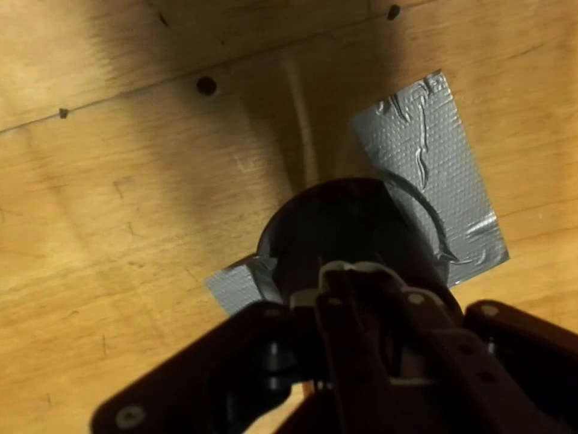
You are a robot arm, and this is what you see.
From where the picture was taken, the spot at (566, 298) is about 28.9 centimeters away.
Relative to the camera, the spot at (313, 153) sits at a depth of 22.7 centimeters.
Seen from the camera, the spot at (24, 298) lies at a depth of 25.2 centimeters.
The distance from the camera to the spot at (202, 179) is 22.8 centimeters.
The range from the camera to the spot at (75, 140) is 21.2 centimeters.
Between the spot at (162, 413) and the spot at (218, 62), the one more in the foreground is the spot at (162, 413).
